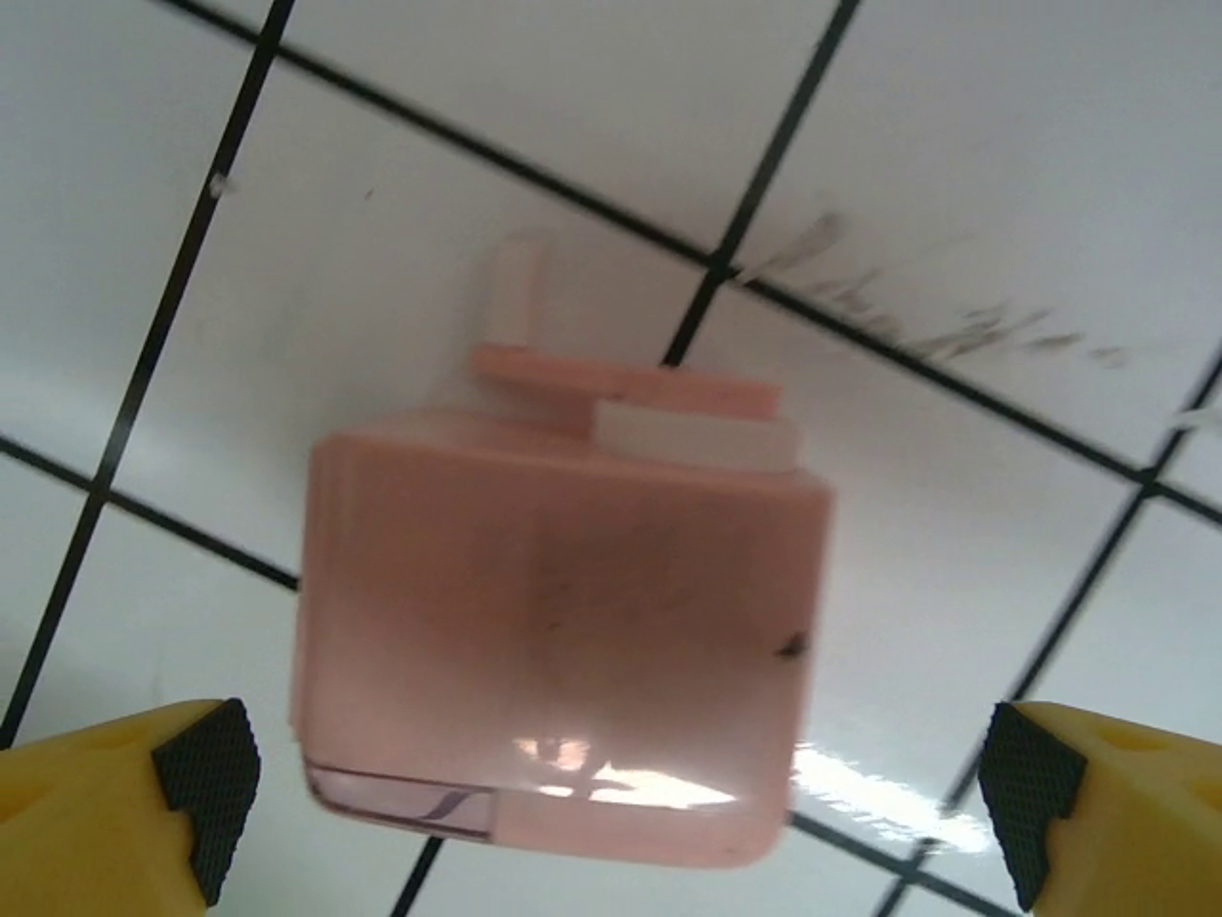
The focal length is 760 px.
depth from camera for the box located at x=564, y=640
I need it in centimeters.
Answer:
roughly 10.7cm
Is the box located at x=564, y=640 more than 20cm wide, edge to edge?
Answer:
no
